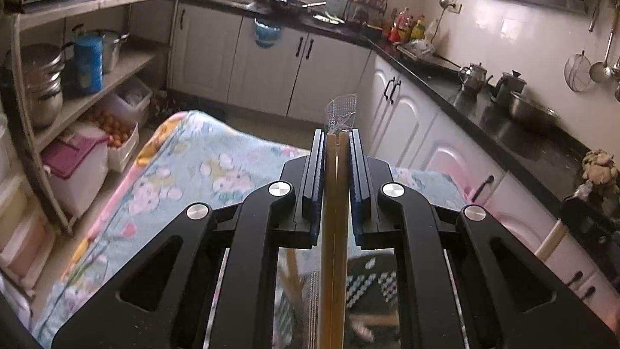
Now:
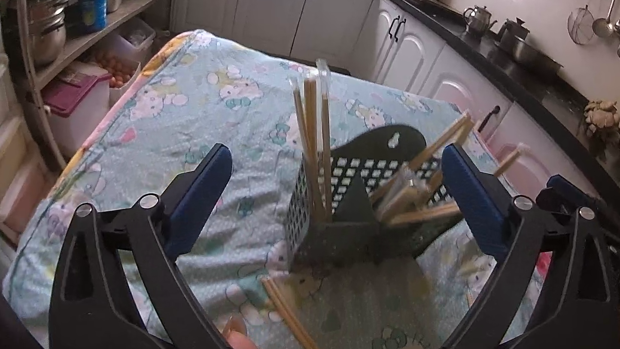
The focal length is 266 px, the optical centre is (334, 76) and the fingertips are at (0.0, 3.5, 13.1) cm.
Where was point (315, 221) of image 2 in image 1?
[297, 335]
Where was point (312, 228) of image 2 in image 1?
[295, 339]
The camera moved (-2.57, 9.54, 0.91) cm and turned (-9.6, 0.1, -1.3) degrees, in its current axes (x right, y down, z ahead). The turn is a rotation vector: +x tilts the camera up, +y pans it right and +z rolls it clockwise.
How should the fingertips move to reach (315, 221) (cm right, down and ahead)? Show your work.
In image 1: (297, 335)
Lens distortion: too large to triangulate
Depth by eye ≈ 18.6 cm
Right of the camera ≈ -1.5 cm
Down from the camera ≈ 11.5 cm
From the fingertips = (right, down, depth) - fingertips = (-1.5, 11.5, 18.6) - (0.0, 3.5, 13.1) = (-1.5, 8.0, 5.5) cm
Is that point where the fingertips would close? no
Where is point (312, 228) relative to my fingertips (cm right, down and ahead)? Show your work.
In image 1: (295, 339)
Lens distortion: too large to triangulate
Depth by eye ≈ 18.3 cm
Right of the camera ≈ -1.7 cm
Down from the camera ≈ 11.9 cm
From the fingertips = (right, down, depth) - fingertips = (-1.7, 11.9, 18.3) - (0.0, 3.5, 13.1) = (-1.7, 8.4, 5.2) cm
Is that point where the fingertips would close? no
